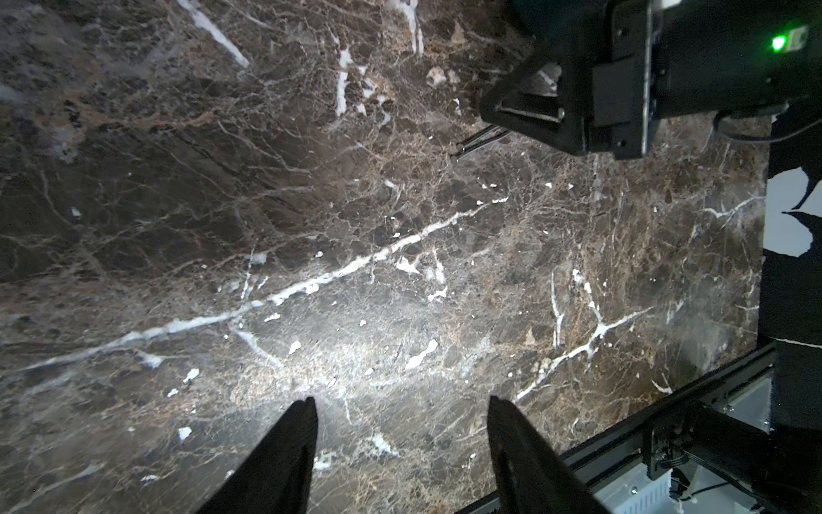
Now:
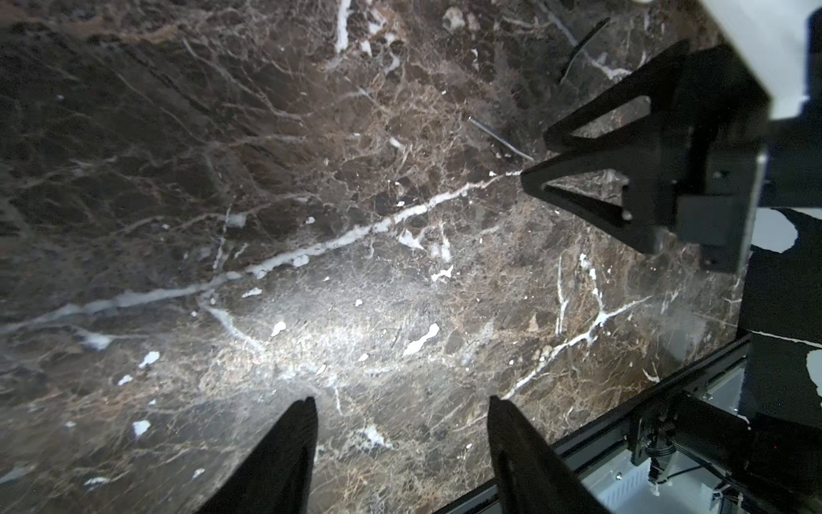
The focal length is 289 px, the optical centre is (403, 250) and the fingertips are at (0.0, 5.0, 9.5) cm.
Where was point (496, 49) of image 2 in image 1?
[476, 96]
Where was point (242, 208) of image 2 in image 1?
[264, 248]
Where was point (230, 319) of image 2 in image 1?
[255, 340]
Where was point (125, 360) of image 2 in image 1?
[173, 376]
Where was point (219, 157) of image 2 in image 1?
[245, 209]
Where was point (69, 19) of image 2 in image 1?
[136, 117]
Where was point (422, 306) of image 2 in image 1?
[421, 324]
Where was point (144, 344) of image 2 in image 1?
[188, 362]
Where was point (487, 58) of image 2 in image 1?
[468, 104]
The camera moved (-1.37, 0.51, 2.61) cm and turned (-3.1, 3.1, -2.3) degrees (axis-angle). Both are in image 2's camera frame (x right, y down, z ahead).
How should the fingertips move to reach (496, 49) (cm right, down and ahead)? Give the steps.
In image 1: (476, 96)
Lens distortion: small
Without the rotation = (476, 96) rotated by (3.1, -3.1, 2.3) degrees = (468, 80)
Disparity in y = 80 - 49 = 31 px
Pixels from centre = 80 - 250 = -170 px
Depth = (focal length · move down - pixels from centre · move ahead) / disparity = (289 · 0.51 - (-170) · 2.61) / 31 = (147.39 - (-443.7)) / 31 = 591.09 / 31 = 19.1 cm
Right of the camera ≈ 6.2 cm
Down from the camera ≈ -12.4 cm
Offset = (right, down, depth) - fingertips = (6.2, -12.4, 19.1) - (0.0, 5.0, 9.5) = (6.2, -17.4, 9.6) cm
Would closing now pinch that exact spot? no
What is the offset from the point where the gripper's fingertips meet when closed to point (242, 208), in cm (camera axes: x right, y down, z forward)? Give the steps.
In image 1: (264, 248)
Lens distortion: small, but non-square pixels can throw off triangulation
Estimated depth ≈ 14.1 cm
Right of the camera ≈ -7.8 cm
Down from the camera ≈ -1.9 cm
Offset = (right, down, depth) - fingertips = (-7.8, -1.9, 14.1) - (0.0, 5.0, 9.5) = (-7.8, -6.9, 4.6) cm
Would closing now pinch that exact spot? no
